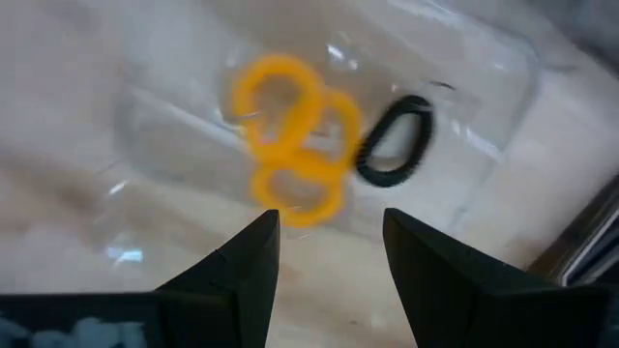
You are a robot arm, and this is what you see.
(1) I'm trying to figure out which is smaller in real life, the orange keychain near (282, 155) or the black spring keychain near (411, 105). Which is it?
Solution: the black spring keychain
(2) To place the black spring keychain near (411, 105) at the horizontal centre of the image, should we move it left or right?
Solution: left
(3) Keeping the black spring keychain near (411, 105) where it is, which way must the orange keychain near (282, 155) be moved to reach it, right or left?
Solution: right
